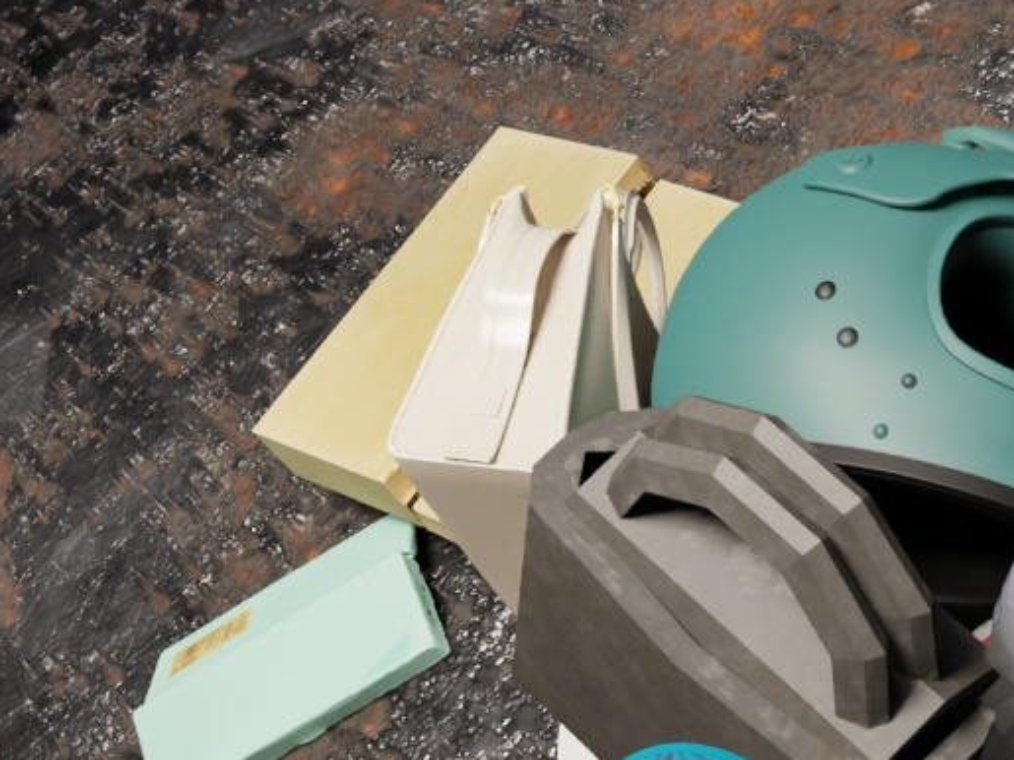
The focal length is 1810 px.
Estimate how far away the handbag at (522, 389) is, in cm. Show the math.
Opposite edges: (631, 188), (464, 553)
Real size ~ 18.8 cm
Size in the image = sqrt((631 - 464)**2 + (553 - 188)**2) = 401 px
Depth = focal length * real size / size in the image = 1810 * 18.8 / 401 = 84.9 cm
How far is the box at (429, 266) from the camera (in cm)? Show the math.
Opposite edges: (627, 153), (340, 495)
Real size ~ 25.3 cm
Size in the image = sqrt((627 - 340)**2 + (495 - 153)**2) = 446 px
Depth = focal length * real size / size in the image = 1810 * 25.3 / 446 = 102.7 cm
